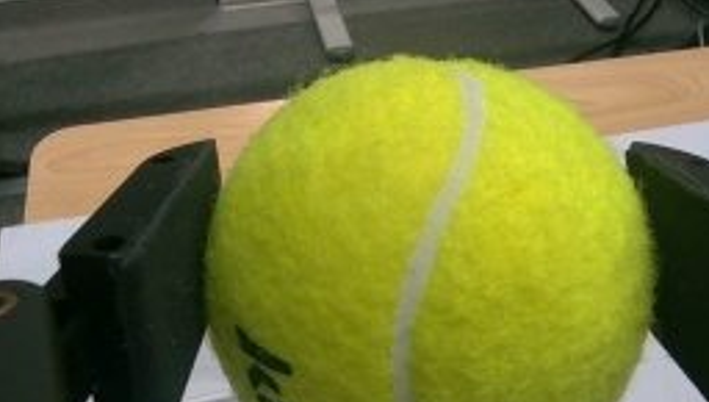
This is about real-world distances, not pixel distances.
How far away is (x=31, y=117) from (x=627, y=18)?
1.61m

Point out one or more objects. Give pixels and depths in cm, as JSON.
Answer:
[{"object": "tennis ball", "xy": [427, 278], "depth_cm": 7.1}]

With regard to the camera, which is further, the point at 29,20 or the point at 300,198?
the point at 29,20

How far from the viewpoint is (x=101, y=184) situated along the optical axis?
0.36 meters

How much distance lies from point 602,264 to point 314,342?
3.9 centimetres

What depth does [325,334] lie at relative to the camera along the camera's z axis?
0.08 metres

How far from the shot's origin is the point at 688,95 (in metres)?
0.44

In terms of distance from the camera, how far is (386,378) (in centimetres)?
7.4

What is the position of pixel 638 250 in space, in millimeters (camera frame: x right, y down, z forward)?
(40, 7, 83)

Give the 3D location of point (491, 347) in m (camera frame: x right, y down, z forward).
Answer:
(0.017, 0.018, 0.072)

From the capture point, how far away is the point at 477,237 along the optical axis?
7.1 cm

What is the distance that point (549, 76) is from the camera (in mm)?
454

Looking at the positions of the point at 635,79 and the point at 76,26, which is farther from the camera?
the point at 76,26

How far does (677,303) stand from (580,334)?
0.087 feet

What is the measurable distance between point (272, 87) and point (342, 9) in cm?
39.0

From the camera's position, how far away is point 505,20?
174.7cm

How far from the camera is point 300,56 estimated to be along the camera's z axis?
1.60m

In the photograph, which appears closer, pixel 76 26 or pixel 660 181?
pixel 660 181
